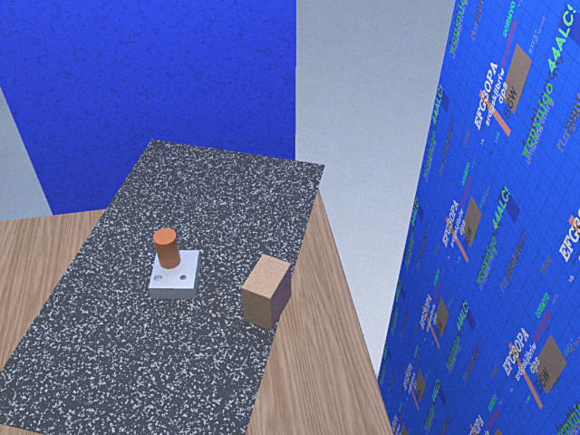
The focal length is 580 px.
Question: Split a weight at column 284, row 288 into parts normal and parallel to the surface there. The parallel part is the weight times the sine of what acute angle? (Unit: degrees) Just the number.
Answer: 90

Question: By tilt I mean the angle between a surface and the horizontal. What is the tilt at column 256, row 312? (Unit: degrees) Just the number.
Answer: 90

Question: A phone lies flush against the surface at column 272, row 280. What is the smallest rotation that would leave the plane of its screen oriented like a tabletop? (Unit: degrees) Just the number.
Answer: 0

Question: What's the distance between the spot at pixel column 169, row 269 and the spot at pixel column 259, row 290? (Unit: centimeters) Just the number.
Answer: 19

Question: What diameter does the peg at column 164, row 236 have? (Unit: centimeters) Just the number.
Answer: 4

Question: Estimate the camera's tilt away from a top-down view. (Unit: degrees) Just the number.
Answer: 45

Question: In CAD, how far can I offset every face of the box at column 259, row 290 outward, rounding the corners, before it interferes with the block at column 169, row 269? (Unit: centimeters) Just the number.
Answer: 9

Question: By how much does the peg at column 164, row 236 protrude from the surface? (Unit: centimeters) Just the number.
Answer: 6

